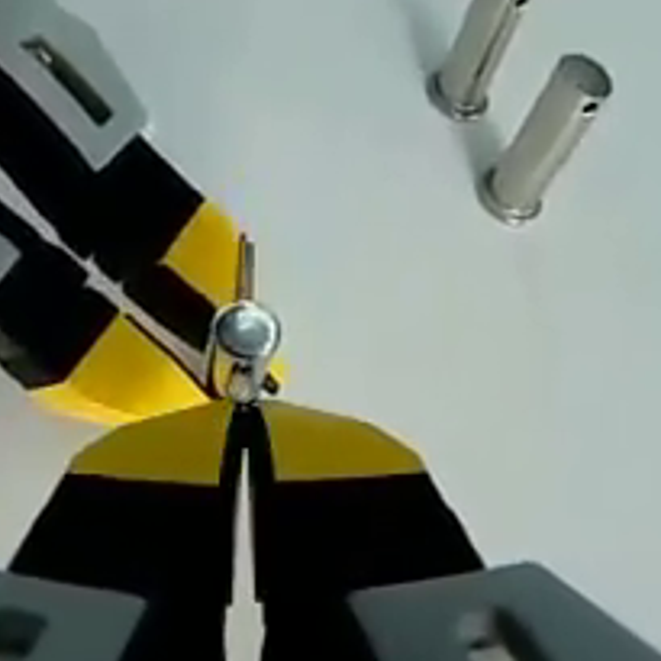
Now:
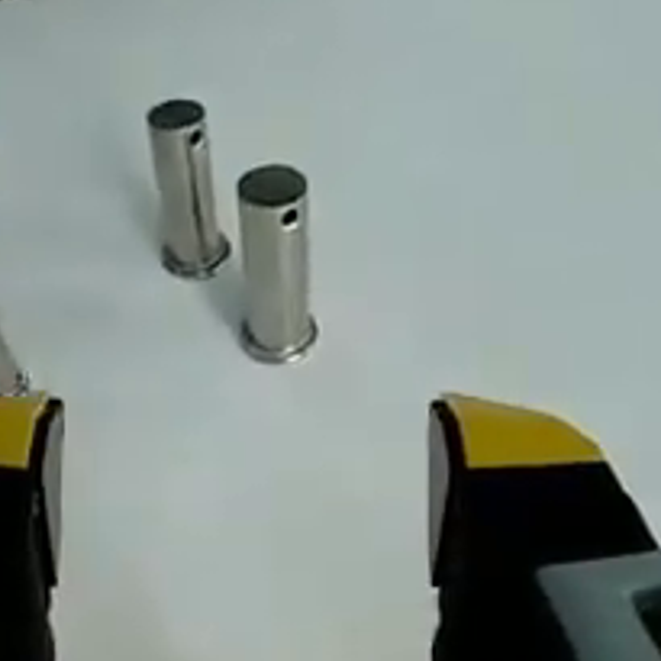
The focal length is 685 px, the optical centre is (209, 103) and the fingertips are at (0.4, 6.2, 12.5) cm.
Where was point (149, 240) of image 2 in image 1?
[419, 62]
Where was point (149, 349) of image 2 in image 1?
[401, 163]
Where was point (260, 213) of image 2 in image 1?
[569, 94]
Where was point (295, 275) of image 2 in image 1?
[558, 155]
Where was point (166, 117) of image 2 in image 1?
out of view
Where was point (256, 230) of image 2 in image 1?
[553, 105]
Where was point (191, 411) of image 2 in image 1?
[424, 232]
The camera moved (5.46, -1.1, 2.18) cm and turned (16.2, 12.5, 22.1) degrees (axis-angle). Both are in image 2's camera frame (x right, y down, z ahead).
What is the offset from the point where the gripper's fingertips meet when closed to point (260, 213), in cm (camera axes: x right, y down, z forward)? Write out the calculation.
In image 1: (569, 94)
Lens distortion: too large to triangulate
Depth: about 18.4 cm
Right of the camera = (x - centre x) * depth / focal length = (260 - 209) * 18.4 / 685 = 1.4 cm
Down from the camera = (y - centre y) * depth / focal length = (213 - 103) * 18.4 / 685 = 3.0 cm
From the fingertips = (right, down, depth) - fingertips = (1.4, 3.0, 18.4) - (0.4, 6.2, 12.5) = (1.0, -3.2, 5.9) cm
If I closed now, would that point be between the fingertips? no
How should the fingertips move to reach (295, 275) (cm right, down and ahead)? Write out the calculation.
In image 1: (558, 155)
Lens distortion: too large to triangulate
Depth: about 19.4 cm
Right of the camera = (x - centre x) * depth / focal length = (295 - 209) * 19.4 / 685 = 2.4 cm
Down from the camera = (y - centre y) * depth / focal length = (275 - 103) * 19.4 / 685 = 4.9 cm
From the fingertips = (right, down, depth) - fingertips = (2.4, 4.9, 19.4) - (0.4, 6.2, 12.5) = (2.0, -1.3, 6.9) cm
If I closed now, would that point be between the fingertips? no
